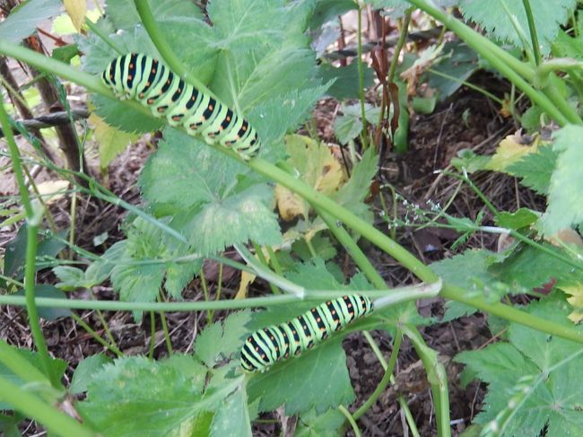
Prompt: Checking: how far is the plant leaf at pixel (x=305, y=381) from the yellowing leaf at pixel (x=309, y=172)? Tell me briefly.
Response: ~132 mm

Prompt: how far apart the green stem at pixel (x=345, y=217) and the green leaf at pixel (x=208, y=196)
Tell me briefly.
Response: Just about 39 mm.

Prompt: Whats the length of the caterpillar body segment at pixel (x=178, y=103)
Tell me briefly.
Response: It measures roughly 43 mm.

